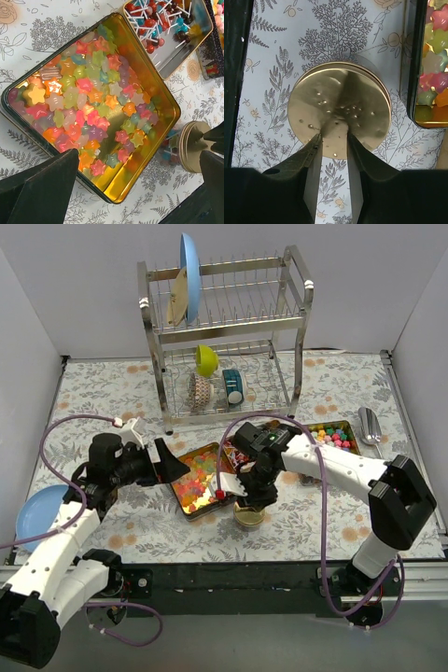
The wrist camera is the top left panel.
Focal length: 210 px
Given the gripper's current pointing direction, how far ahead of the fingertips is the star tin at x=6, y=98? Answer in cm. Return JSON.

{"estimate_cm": 5}

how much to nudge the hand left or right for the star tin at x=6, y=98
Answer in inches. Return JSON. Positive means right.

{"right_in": -4}

